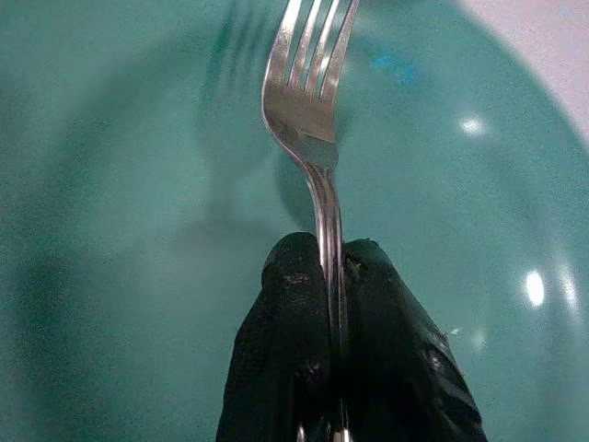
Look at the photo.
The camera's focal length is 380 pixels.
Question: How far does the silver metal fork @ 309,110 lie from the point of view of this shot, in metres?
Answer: about 0.113 m

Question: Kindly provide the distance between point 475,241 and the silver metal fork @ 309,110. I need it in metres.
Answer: about 0.082 m

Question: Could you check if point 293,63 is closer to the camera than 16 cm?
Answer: yes

